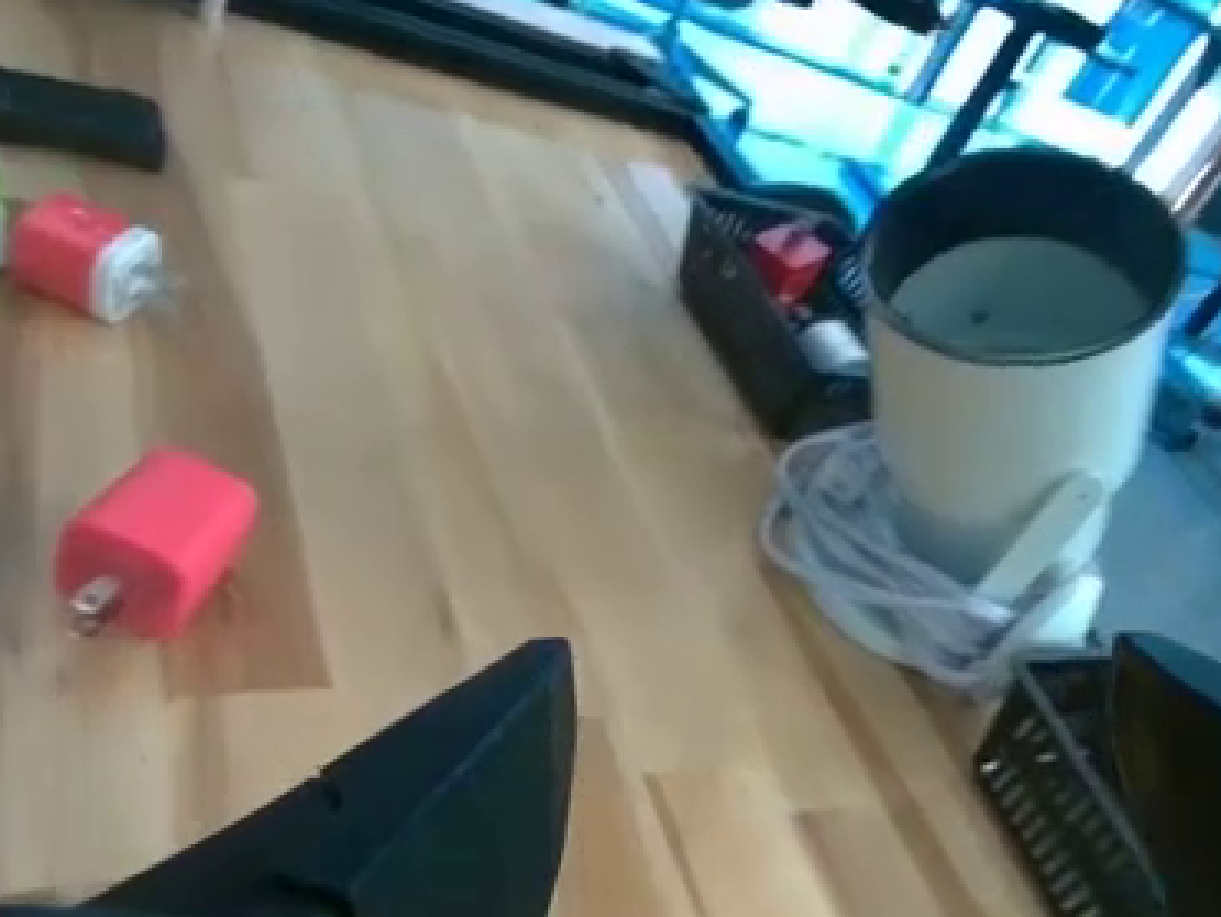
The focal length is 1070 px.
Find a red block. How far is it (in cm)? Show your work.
Pixel: (153, 542)
Opposite edges: (85, 628), (211, 466)
Size in the image = √((211 − 85)² + (628 − 466)²) = 205 px
Actual size ≈ 5.2 cm
Distance = focal length × actual size ÷ size in the image = 1070 × 5.2 ÷ 205 = 27.1 cm
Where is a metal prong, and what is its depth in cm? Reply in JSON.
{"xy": [94, 605], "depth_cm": 27.2}
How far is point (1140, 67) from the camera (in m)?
4.62
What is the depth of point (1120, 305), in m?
0.39
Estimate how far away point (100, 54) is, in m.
0.48
